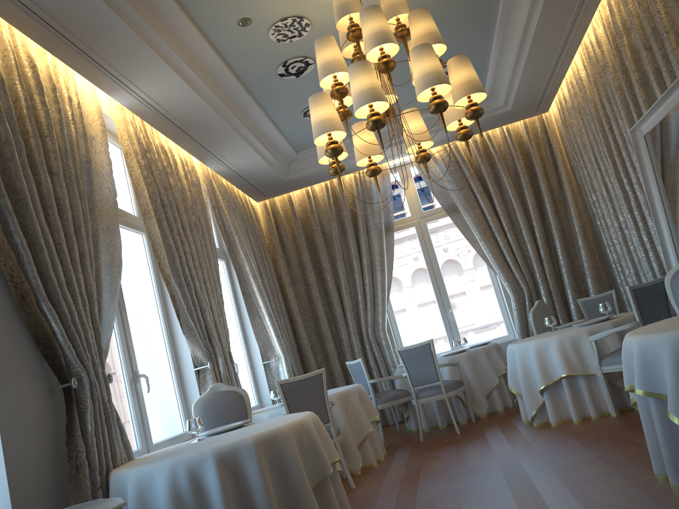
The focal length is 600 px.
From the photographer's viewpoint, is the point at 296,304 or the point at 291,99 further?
the point at 296,304

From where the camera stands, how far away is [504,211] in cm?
934

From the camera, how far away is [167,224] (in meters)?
6.29

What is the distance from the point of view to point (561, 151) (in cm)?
954

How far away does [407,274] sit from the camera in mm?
16368

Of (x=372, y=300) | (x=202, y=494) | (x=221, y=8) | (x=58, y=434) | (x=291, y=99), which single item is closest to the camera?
(x=202, y=494)

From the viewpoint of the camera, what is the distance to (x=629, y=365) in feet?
11.6

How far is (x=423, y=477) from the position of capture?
510 cm

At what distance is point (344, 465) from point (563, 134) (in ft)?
21.5

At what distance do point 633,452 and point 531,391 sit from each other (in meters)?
1.91

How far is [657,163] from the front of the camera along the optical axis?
19.0 feet

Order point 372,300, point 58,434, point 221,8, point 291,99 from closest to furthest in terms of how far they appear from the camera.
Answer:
point 58,434, point 221,8, point 291,99, point 372,300

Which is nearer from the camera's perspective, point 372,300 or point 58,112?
point 58,112

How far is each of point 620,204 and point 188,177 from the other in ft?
18.2

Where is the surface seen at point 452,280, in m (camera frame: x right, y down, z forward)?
(3.07, 0.71, 16.15)

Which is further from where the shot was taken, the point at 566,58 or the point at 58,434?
the point at 566,58

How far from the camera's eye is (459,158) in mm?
9616

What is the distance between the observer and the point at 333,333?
32.0 ft

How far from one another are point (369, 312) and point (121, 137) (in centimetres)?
483

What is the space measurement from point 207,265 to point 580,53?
5.39m

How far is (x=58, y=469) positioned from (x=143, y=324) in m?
2.67

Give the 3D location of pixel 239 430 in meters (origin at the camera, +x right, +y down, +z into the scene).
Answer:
(-0.72, 1.27, 4.31)

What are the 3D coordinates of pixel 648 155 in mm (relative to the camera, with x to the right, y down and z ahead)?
(3091, -987, 5959)
